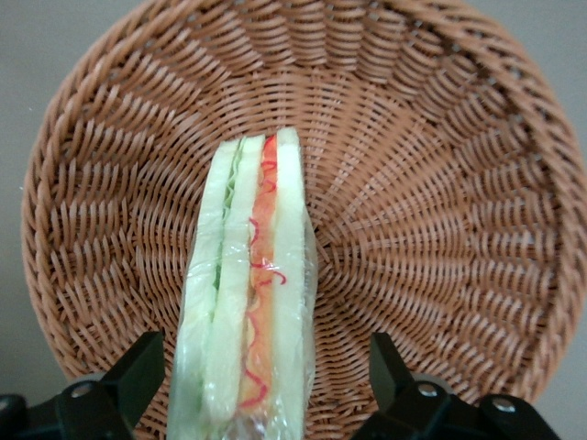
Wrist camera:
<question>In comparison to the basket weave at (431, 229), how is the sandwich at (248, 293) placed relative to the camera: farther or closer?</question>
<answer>Closer</answer>
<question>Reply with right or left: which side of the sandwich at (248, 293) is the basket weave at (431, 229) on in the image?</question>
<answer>Right</answer>
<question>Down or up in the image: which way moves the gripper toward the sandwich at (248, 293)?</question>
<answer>Up</answer>
